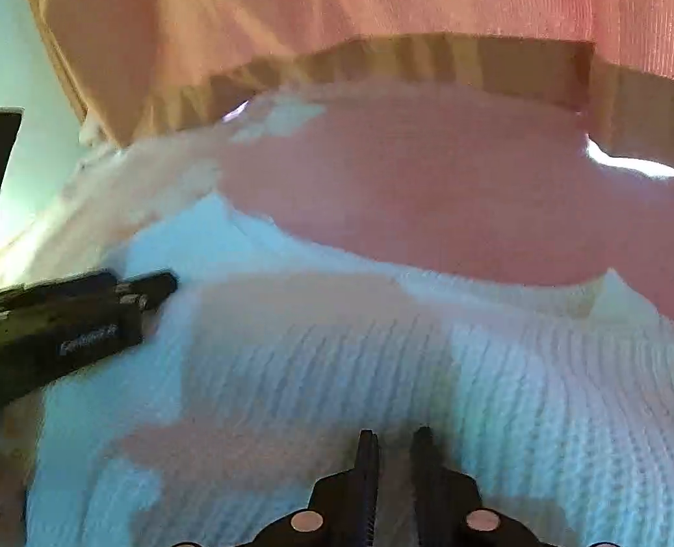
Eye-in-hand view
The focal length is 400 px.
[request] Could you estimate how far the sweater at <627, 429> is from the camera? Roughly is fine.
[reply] ~4in
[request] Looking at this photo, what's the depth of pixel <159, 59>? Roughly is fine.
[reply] ~17in
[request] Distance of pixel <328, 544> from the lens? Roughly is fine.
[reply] ~3in
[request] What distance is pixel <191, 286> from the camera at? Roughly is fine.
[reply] ~9in
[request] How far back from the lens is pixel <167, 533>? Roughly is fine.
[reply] ~5in
